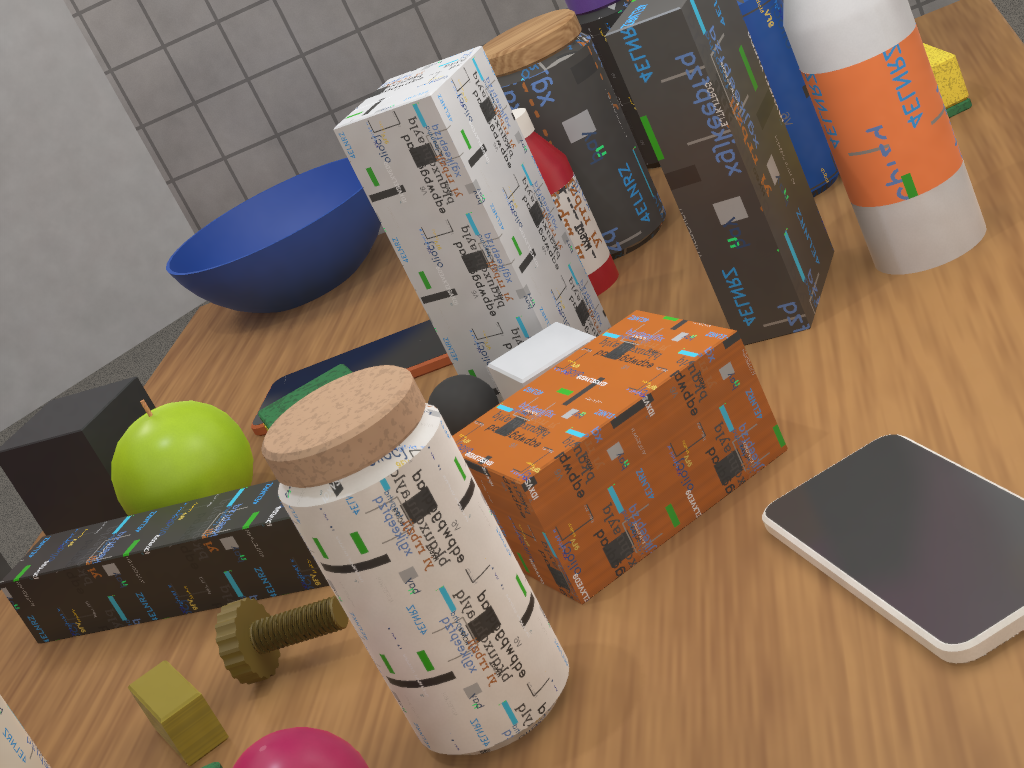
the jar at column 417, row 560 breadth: 64 millimetres
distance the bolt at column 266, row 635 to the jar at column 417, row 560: 180 millimetres
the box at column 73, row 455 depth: 941 millimetres
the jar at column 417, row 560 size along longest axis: 151 millimetres
